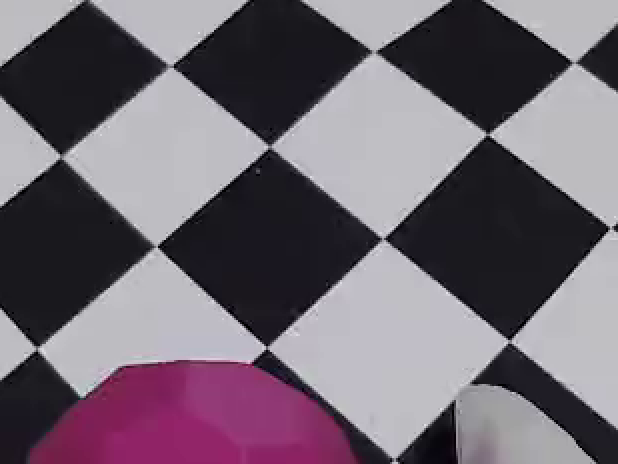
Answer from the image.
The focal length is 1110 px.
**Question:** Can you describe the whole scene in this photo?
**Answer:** A flat surface with a black and white checkered pattern fills most of the view, its squares appearing as diamonds. A pink, faceted, rounded shape rises from the bottom edge towards the left, and a pale, curved shape shows at the bottom right.

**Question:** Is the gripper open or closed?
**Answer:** It can't be told for sure from this photo, since the gripper isn't clearly shown.

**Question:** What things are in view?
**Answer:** Checkered surface, pink faceted object, pale curved object.

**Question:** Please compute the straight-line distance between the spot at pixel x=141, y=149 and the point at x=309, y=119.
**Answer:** 2.3 centimetres

